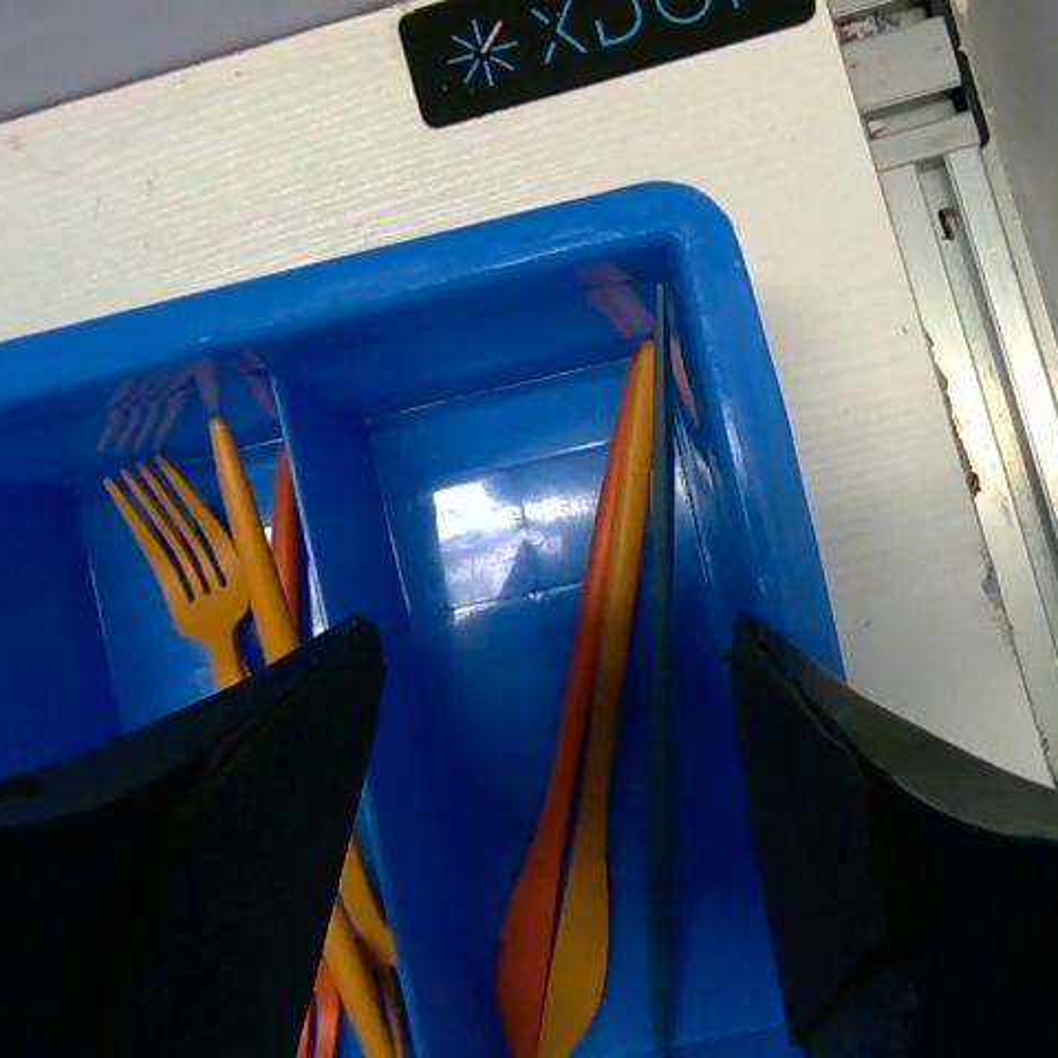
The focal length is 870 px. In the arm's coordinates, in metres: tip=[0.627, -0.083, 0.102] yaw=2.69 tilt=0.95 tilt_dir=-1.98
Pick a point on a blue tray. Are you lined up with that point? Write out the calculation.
Blue tray: pixel (437, 375)
Where the gripper would land if lowered straight down: (583, 625)
Error right in the image ~ -0.034 m
Error up in the image ~ 0.059 m
Image right, in the arm's axes = (cos(yaw), sin(yaw)) = (cos(2.69), sin(2.69)) = (-0.900, 0.436)
Image up, in the arm's axes = (-sin(yaw), cos(yaw)) = (-0.436, -0.900)
Move = error right * image right + error up * image up = -0.034 * (-0.900, 0.436) + 0.059 * (-0.436, -0.900) = (0.005, -0.068) m
New position = tip + move = (0.627, -0.083) + (0.005, -0.068) = (0.632, -0.151) m
Length of the move = sqrt(0.005**2 + (-0.068)**2) = 0.068 m
Lined up (within 0.02 m)? 0.068 >= 0.02, so no
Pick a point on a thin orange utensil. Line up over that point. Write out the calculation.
Thin orange utensil: pixel (530, 920)
Where the gripper would land if lowered straight down: (583, 625)
Error right in the image ~ -0.014 m
Error up in the image ~ -0.076 m
Image right, in the arm's axes = (cos(yaw), sin(yaw)) = (cos(2.69), sin(2.69)) = (-0.900, 0.436)
Image up, in the arm's axes = (-sin(yaw), cos(yaw)) = (-0.436, -0.900)
Move = error right * image right + error up * image up = -0.014 * (-0.900, 0.436) + (-0.076) * (-0.436, -0.900) = (0.046, 0.062) m
New position = tip + move = (0.627, -0.083) + (0.046, 0.062) = (0.673, -0.021) m
Length of the move = sqrt(0.046**2 + 0.062**2) = 0.077 m
Lined up already (within 0.02 m)? 0.077 >= 0.02, so no
